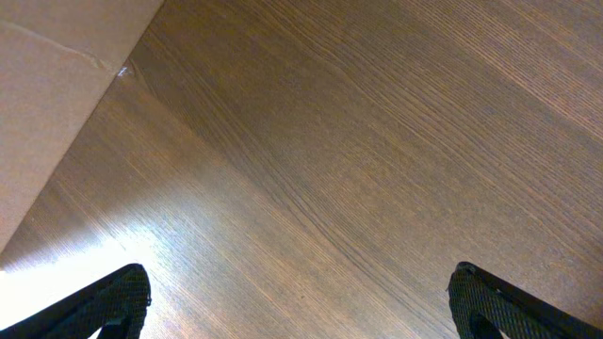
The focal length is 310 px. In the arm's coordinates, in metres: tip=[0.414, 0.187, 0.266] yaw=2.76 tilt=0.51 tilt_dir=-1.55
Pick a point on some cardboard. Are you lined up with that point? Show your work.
Cardboard: pixel (68, 38)
Where the gripper would land: (351, 202)
Gap right in the image ≈ -0.331 m
Gap up in the image ≈ 0.191 m
Image right, in the arm's axes = (cos(yaw), sin(yaw)) = (cos(2.76), sin(2.76)) = (-0.928, 0.372)
Image up, in the arm's axes = (-sin(yaw), cos(yaw)) = (-0.372, -0.928)
Move = gap right × image right + gap up × image up = -0.331 × (-0.928, 0.372) + 0.191 × (-0.372, -0.928) = (0.236, -0.300) m
New position = tip + move = (0.414, 0.187) + (0.236, -0.300) = (0.650, -0.113) m
Distance to move = √(0.236² + (-0.300)²) = 0.382 m
Lined up (within 0.02 m)? 0.382 ≥ 0.02, so no
